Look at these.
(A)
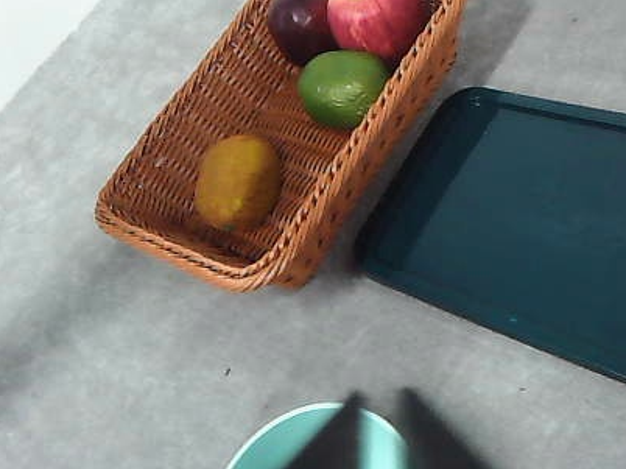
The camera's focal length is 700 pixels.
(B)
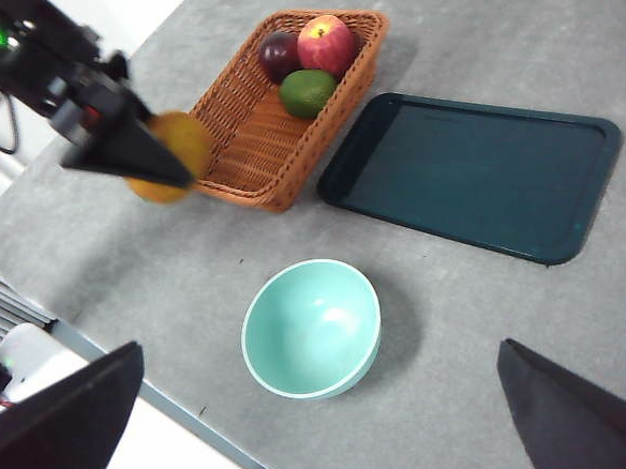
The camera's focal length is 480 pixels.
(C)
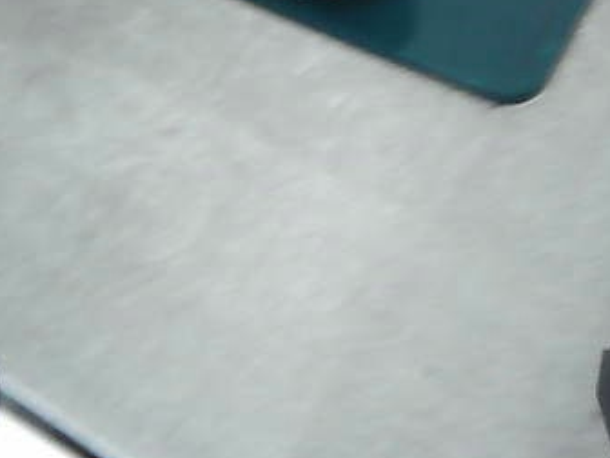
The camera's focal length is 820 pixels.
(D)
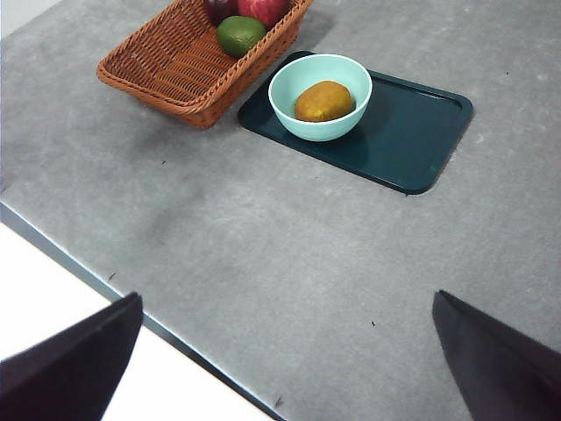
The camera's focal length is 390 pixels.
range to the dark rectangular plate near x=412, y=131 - 0.478 m.
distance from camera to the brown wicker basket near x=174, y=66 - 0.594 m.
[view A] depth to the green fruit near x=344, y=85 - 0.481 m.
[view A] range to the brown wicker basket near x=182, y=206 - 0.560 m.
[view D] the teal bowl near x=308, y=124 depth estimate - 0.440 m.
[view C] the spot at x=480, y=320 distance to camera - 0.389 m.
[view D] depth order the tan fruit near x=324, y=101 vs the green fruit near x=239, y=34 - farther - The green fruit.
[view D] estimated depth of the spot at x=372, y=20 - 0.611 m.
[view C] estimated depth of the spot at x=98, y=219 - 0.428 m.
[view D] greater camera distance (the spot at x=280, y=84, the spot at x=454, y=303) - The spot at x=280, y=84.
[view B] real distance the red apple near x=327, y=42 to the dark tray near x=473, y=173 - 0.227 m.
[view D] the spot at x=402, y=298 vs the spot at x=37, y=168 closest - The spot at x=402, y=298.
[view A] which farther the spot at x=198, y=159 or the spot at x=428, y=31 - The spot at x=198, y=159.
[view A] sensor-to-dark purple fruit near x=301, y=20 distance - 0.532 m.
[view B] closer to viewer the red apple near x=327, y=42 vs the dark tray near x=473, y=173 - The dark tray.
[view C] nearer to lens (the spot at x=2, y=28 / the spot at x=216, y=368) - The spot at x=216, y=368.
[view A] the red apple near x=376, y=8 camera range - 0.484 m.
